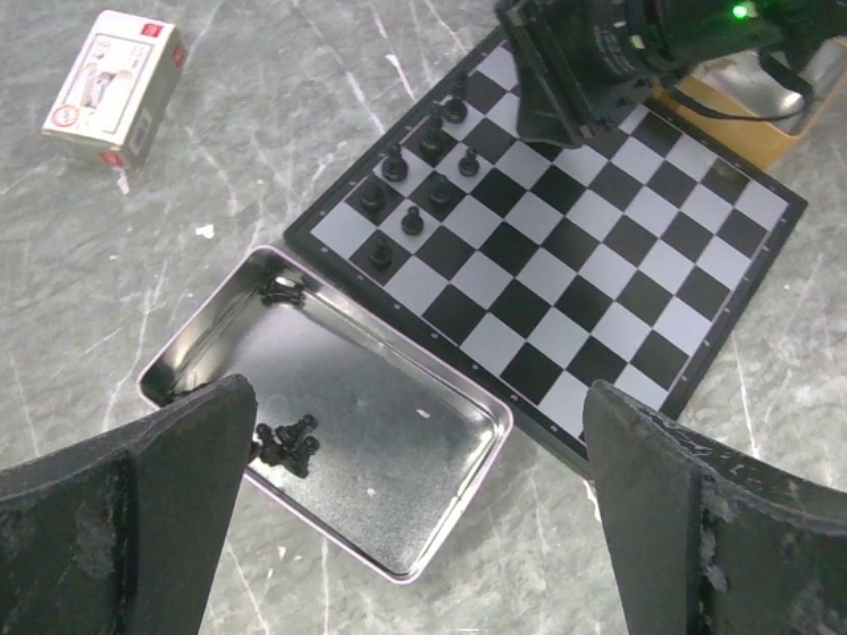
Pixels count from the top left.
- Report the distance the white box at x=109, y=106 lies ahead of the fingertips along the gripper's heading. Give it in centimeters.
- It's 27.6 centimeters.
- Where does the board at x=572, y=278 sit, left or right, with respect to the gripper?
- Right, as far as I can tell.
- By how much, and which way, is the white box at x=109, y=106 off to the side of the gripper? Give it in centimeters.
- 22.4 centimeters left.
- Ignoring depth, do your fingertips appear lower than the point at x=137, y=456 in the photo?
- No.
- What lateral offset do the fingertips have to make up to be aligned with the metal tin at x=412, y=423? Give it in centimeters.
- Probably 1.3 centimeters left.
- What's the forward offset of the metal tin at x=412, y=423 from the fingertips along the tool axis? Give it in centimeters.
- Something like 10.1 centimeters.
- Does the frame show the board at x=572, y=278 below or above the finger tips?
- The board at x=572, y=278 appears above the finger tips in the frame.
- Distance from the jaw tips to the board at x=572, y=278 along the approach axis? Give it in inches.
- About 7.7 inches.
